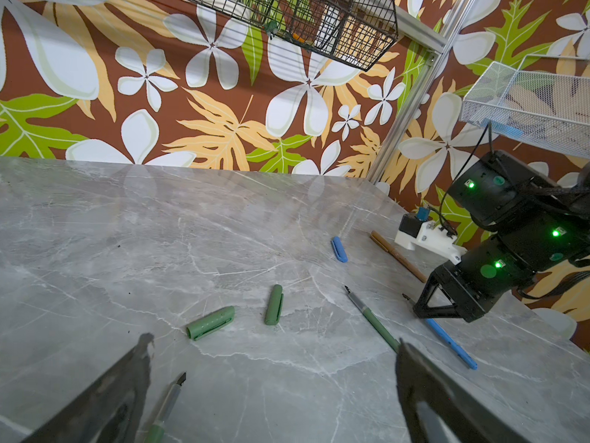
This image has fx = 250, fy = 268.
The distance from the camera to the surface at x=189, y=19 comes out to 39.4 cm.
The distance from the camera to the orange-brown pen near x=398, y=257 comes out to 52.9 cm.
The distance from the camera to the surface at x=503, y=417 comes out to 33.2 cm.
